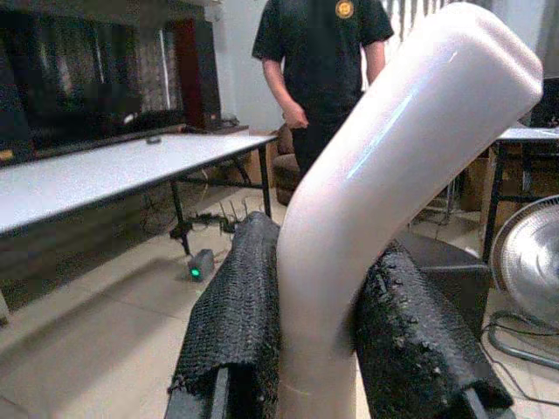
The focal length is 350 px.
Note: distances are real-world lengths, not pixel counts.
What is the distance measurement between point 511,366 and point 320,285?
1.219 metres

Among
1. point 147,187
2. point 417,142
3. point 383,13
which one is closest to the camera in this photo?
point 417,142

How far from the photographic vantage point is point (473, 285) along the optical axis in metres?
1.017

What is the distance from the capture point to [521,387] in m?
0.939

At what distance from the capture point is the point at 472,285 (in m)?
1.018

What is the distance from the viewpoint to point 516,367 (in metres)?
0.998

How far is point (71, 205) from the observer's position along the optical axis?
0.739m

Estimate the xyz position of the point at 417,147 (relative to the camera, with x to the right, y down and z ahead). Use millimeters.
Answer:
(25, -10, 63)

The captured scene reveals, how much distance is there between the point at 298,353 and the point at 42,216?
77.1cm

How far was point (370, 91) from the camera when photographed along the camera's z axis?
0.070 metres

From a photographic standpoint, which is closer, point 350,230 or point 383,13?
point 350,230

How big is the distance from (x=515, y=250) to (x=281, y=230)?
3.909ft

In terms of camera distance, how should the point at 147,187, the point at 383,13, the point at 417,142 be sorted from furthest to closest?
the point at 383,13
the point at 147,187
the point at 417,142

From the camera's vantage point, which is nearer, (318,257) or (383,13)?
(318,257)

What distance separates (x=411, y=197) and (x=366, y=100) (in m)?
0.021

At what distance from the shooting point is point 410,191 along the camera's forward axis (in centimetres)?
6.6

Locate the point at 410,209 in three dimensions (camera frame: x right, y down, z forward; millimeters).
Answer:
(26, 1, 70)

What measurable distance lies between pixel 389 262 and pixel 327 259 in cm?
1.3

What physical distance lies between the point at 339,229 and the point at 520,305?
1.225 meters

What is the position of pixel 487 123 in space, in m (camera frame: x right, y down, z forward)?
(0.038, -0.015, 0.064)

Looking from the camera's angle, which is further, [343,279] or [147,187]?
[147,187]

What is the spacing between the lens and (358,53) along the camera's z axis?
1.270 meters

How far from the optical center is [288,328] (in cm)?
7.6
